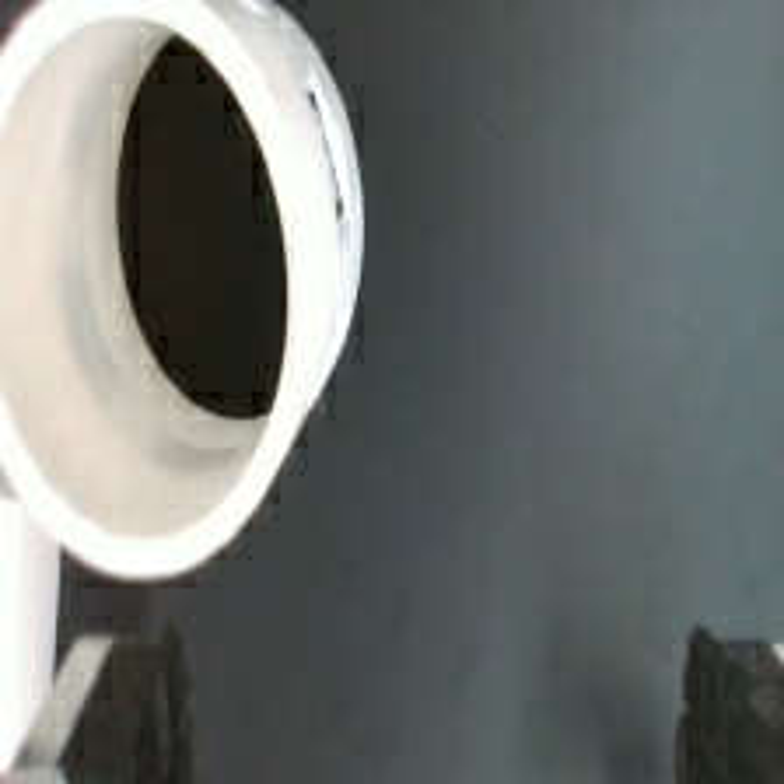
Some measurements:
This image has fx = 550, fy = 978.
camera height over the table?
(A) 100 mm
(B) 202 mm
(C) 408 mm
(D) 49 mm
B
